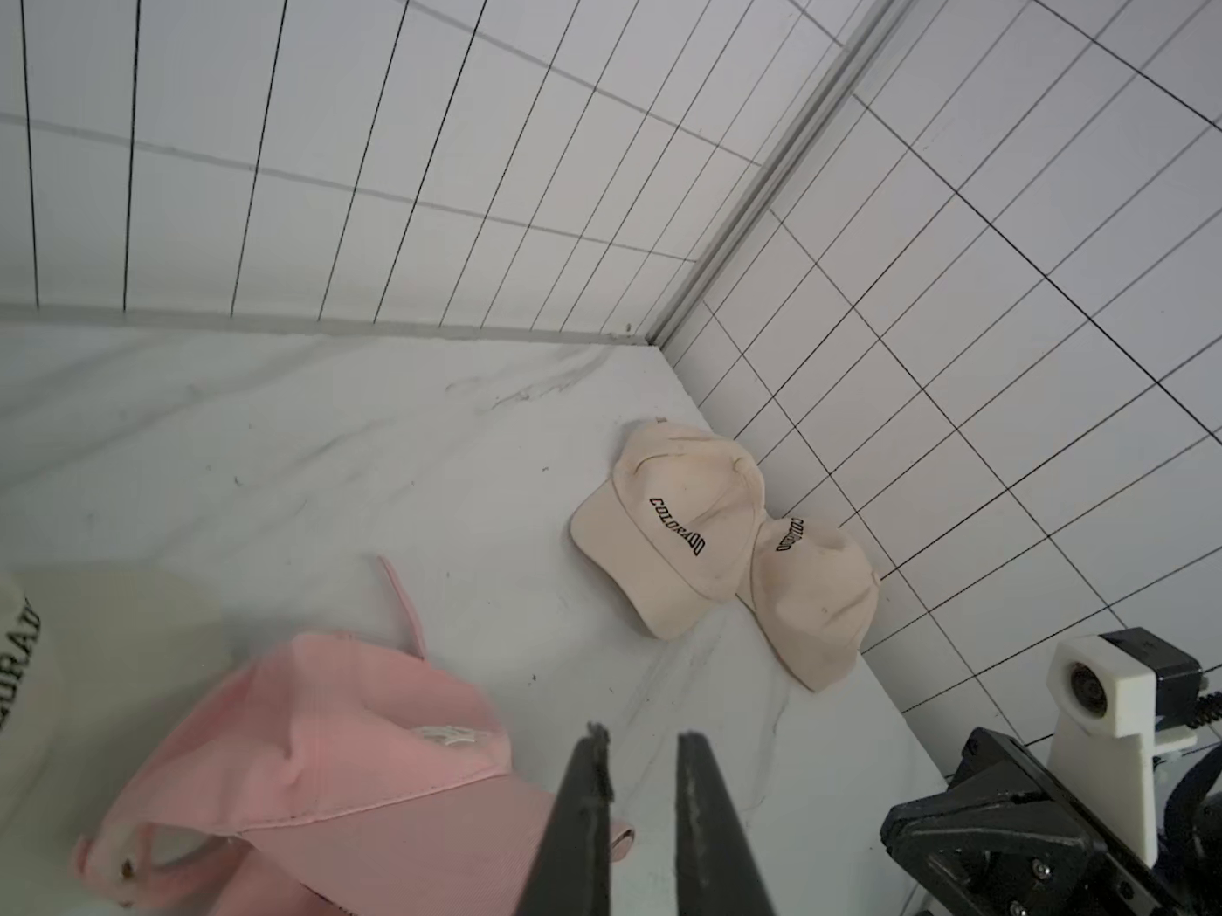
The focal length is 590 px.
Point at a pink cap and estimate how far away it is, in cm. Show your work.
Pixel: (341, 758)
Opposite edges: (305, 886), (340, 633)
Size in the image = sqrt((340 - 305)^2 + (886 - 633)^2) = 255 px
Actual size ≈ 12.9 cm
Depth = focal length * actual size / size in the image = 590 * 12.9 / 255 = 29.8 cm
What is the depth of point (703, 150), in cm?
73.5
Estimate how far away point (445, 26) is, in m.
0.481
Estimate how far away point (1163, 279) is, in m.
0.554
